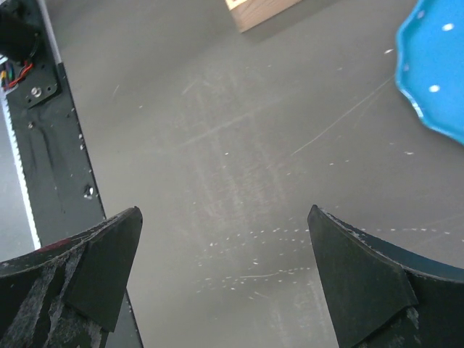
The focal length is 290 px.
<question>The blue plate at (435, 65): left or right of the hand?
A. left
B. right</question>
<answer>B</answer>
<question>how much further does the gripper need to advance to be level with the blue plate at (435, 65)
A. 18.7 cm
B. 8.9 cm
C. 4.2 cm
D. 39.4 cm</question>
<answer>A</answer>
